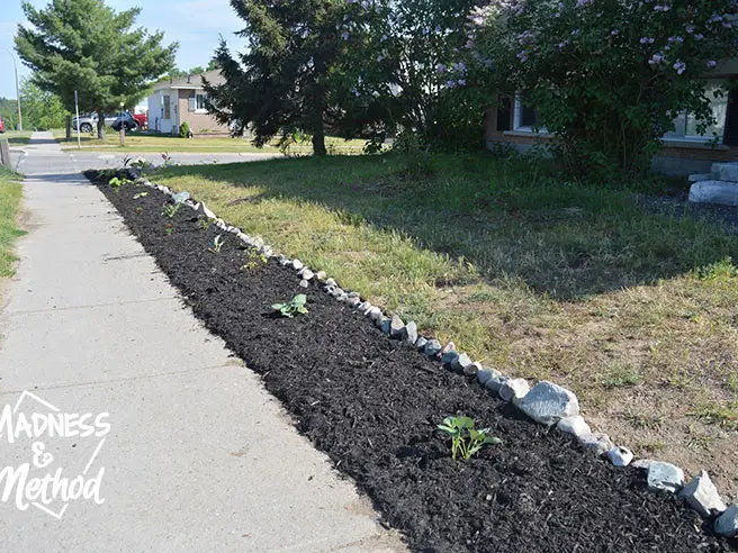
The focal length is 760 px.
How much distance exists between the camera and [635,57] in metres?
9.42

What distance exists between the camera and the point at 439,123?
1544 centimetres

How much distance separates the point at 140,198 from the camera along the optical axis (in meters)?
13.1

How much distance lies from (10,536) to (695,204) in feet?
26.3

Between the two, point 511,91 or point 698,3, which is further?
point 511,91

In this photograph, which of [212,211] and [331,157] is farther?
[331,157]

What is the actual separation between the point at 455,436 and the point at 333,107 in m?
15.2

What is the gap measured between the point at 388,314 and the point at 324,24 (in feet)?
43.9

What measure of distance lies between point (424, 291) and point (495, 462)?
106 inches

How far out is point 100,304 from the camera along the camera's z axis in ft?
21.8

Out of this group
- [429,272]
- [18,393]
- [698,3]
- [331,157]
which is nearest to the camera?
[18,393]

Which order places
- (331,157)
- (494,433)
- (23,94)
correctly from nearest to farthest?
1. (494,433)
2. (331,157)
3. (23,94)

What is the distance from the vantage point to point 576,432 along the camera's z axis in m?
3.69

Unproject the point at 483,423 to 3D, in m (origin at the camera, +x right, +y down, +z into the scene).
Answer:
(0.58, 0.75, 3.89)

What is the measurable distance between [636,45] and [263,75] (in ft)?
34.6

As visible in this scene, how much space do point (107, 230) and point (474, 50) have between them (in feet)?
19.8

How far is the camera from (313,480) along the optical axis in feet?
11.6

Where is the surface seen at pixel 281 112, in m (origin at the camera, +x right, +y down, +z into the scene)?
(-2.11, -3.96, 18.31)

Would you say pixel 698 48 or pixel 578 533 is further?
pixel 698 48

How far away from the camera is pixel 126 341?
5600 mm

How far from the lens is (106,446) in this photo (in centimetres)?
391

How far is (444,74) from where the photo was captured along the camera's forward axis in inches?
485

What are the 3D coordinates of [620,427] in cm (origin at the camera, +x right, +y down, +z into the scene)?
(127, 77, 386)
